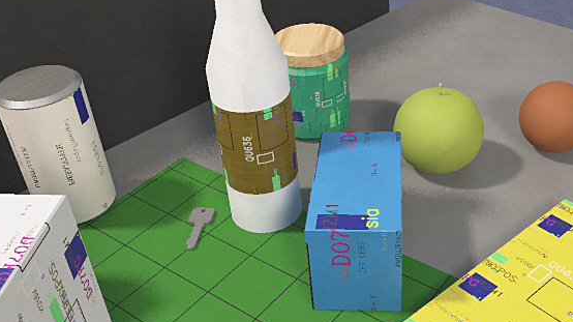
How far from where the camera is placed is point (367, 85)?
0.75m

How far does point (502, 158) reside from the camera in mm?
613

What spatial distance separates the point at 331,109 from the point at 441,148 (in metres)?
0.13

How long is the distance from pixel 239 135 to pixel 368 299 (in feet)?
0.50

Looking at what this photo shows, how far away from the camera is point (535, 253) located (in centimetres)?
49.1

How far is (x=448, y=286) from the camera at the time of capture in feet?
1.61

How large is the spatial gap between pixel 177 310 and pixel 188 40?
409mm

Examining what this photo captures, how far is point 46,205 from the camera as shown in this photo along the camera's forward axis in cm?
25.1

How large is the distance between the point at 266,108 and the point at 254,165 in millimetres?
49

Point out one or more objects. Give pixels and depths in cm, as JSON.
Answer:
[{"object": "box", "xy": [356, 222], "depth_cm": 44.3}, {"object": "can", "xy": [56, 138], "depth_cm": 53.7}, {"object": "ball", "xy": [555, 116], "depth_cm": 57.3}]

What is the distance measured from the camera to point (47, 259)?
0.24 meters

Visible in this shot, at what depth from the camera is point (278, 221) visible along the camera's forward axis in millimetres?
554

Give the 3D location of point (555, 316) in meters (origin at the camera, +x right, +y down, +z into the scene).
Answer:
(0.180, 0.104, 0.442)

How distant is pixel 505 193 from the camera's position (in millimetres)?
573

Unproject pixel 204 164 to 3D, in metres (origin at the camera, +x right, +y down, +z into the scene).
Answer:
(-0.077, 0.003, 0.650)
